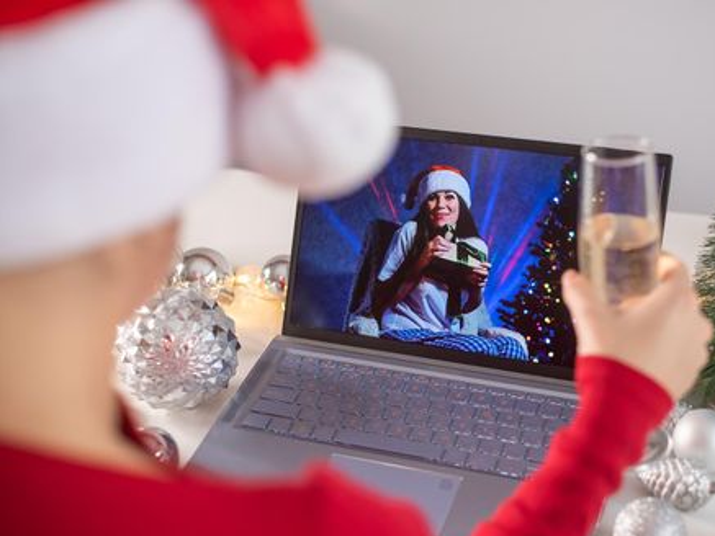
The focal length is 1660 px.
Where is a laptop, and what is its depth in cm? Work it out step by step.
Position in the image: (416, 373)
Endpoints: (288, 474), (570, 144)
Apparent span = √((570 − 288)² + (474 − 144)²) = 434 px
Actual span ≈ 40.2 cm
Distance = focal length × actual span / apparent span = 1660 × 40.2 / 434 = 153.8 cm
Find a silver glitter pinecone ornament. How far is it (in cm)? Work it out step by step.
Position in the image: (177, 350)
Endpoints: (128, 386), (224, 314)
Apparent span = √((224 − 128)² + (386 − 314)²) = 120 px
Actual span ≈ 10.7 cm
Distance = focal length × actual span / apparent span = 1660 × 10.7 / 120 = 148.0 cm
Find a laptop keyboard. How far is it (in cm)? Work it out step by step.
Position in the image: (408, 415)
Endpoints: (260, 396), (562, 425)
Apparent span = √((562 − 260)² + (425 − 396)²) = 303 px
Actual span ≈ 27.2 cm
Distance = focal length × actual span / apparent span = 1660 × 27.2 / 303 = 149.0 cm
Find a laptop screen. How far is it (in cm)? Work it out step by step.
Position in the image: (447, 252)
Endpoints: (290, 288), (663, 206)
Apparent span = √((663 − 290)² + (288 − 206)²) = 382 px
Actual span ≈ 35.7 cm
Distance = focal length × actual span / apparent span = 1660 × 35.7 / 382 = 155.1 cm
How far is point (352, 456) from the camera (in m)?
1.444
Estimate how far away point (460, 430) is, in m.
1.476
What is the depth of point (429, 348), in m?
1.563
